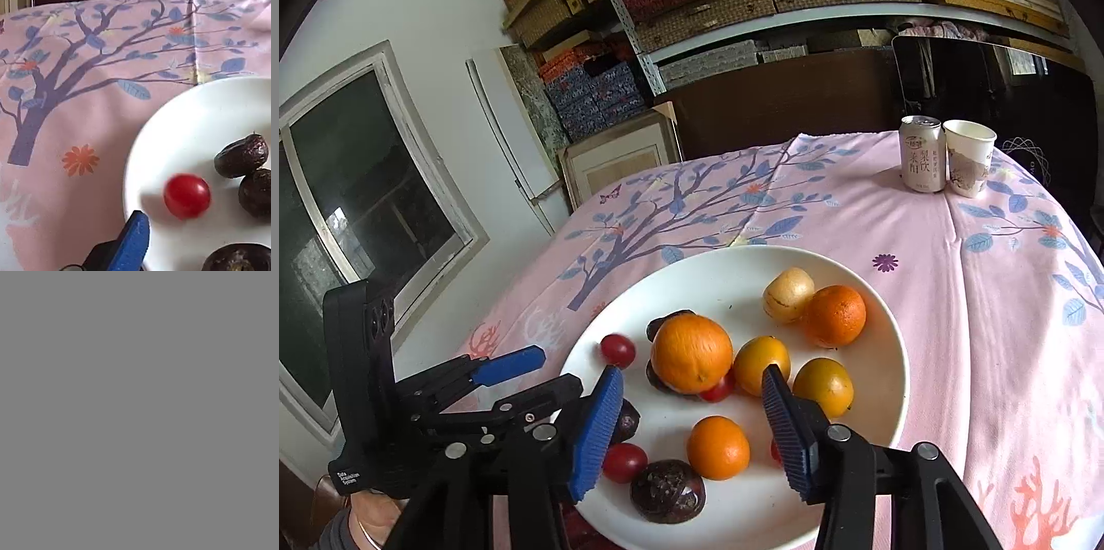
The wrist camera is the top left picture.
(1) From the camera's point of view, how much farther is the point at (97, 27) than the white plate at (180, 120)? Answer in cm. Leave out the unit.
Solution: 22.6
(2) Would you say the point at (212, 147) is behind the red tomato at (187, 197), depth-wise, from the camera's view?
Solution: yes
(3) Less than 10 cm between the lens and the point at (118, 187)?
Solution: no
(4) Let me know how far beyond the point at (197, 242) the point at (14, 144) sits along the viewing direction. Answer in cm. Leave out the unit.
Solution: 9.0
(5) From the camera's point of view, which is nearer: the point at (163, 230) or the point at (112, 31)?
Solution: point at (163, 230)
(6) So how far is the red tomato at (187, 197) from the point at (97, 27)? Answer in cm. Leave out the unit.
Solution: 36.9
